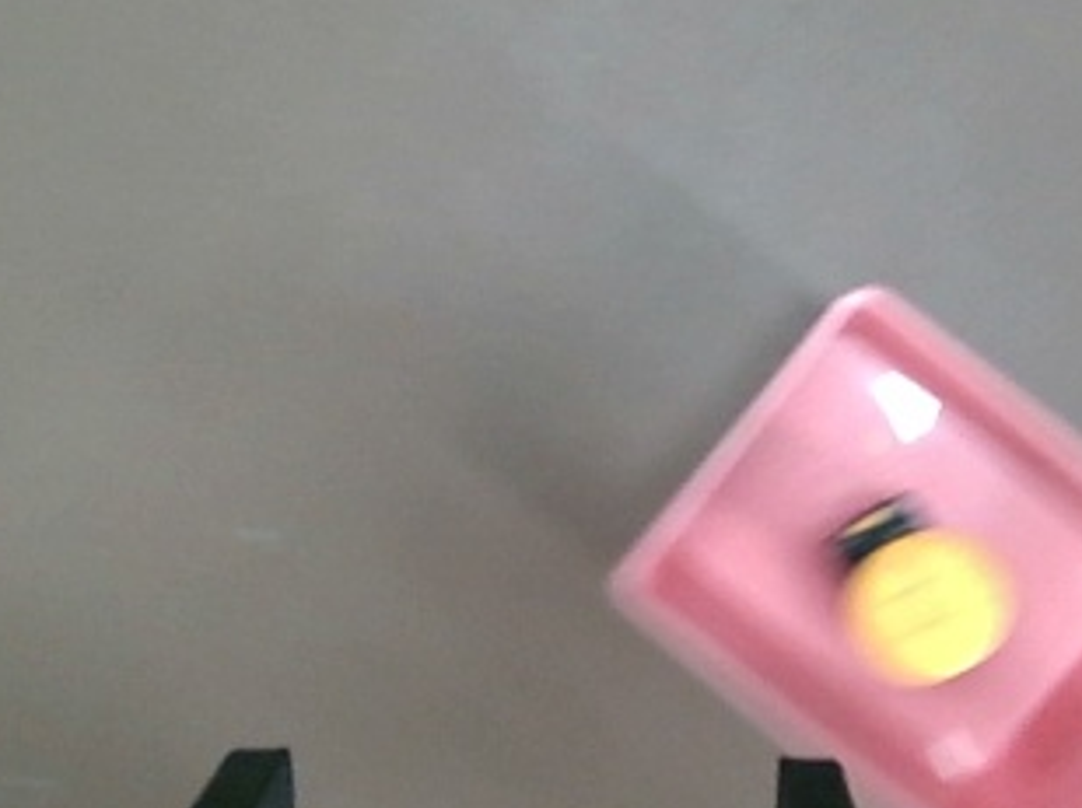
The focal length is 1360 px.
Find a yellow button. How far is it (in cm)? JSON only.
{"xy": [929, 592], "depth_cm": 35.7}
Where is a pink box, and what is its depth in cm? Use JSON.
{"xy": [999, 767], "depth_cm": 42.7}
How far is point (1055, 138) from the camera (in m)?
0.431
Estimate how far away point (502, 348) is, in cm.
44.1
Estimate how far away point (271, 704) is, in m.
0.448
